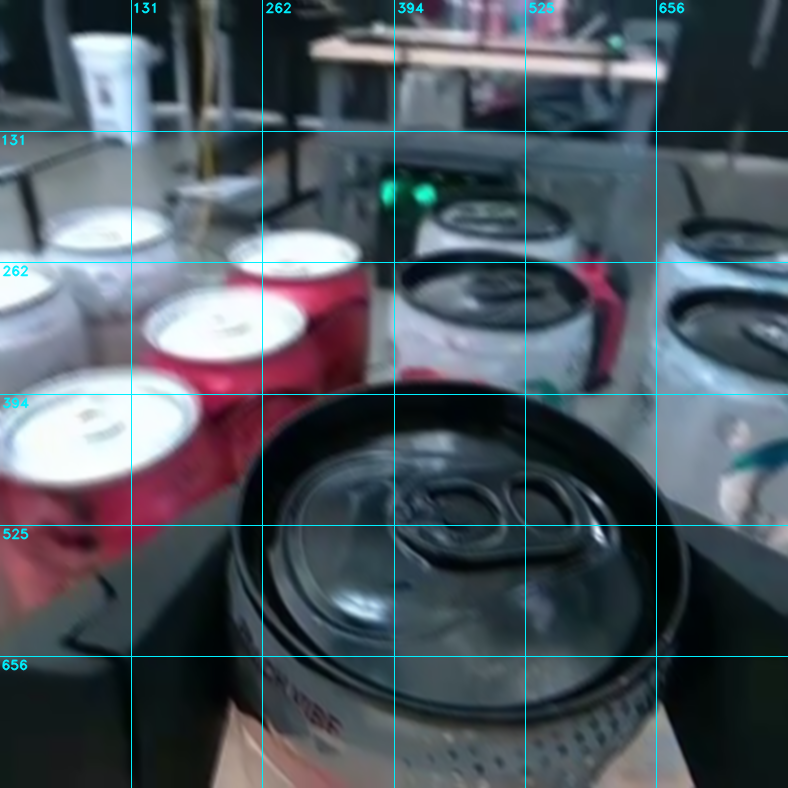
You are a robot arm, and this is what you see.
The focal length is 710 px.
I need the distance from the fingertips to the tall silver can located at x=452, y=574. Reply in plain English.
The straight-line distance between the gripper tips and the tall silver can located at x=452, y=574 is 0.021 meters.
